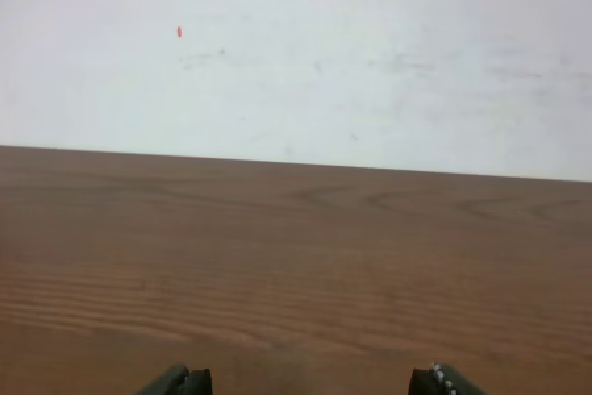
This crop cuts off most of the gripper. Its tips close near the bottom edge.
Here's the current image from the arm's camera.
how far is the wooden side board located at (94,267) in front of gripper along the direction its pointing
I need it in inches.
10.8 inches

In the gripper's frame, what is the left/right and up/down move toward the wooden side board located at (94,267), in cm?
20.5 centimeters left, 12.9 centimeters down

